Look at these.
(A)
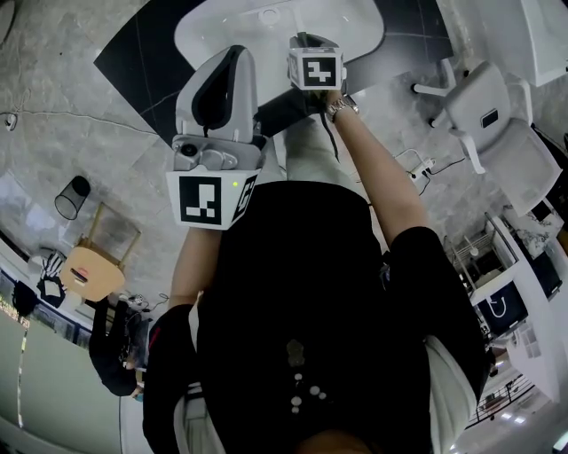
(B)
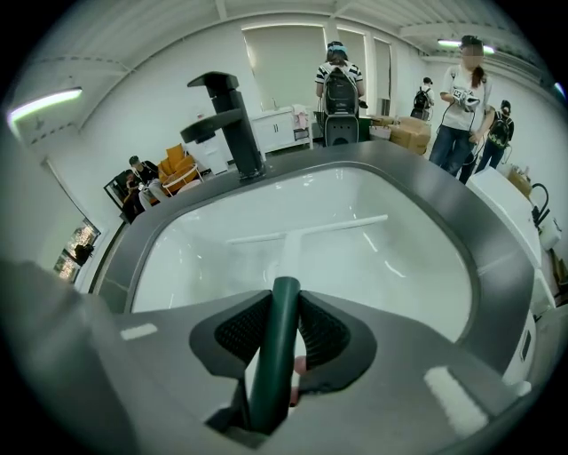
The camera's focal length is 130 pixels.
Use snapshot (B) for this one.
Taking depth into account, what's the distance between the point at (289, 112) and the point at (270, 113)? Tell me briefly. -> Approximately 1.0 feet.
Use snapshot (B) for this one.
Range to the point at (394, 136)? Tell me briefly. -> The camera is 5.4 feet from the point at (394, 136).
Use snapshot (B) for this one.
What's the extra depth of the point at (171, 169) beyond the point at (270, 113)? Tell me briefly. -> Approximately 1.2 feet.
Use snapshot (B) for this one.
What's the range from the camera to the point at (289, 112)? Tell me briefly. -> That's 5.7 feet.
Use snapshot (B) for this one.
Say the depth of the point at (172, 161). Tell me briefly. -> That's 6.5 feet.
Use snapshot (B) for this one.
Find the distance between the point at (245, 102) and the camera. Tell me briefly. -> I'd estimate 5.9 feet.
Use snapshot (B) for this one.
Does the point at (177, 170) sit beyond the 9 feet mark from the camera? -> nope
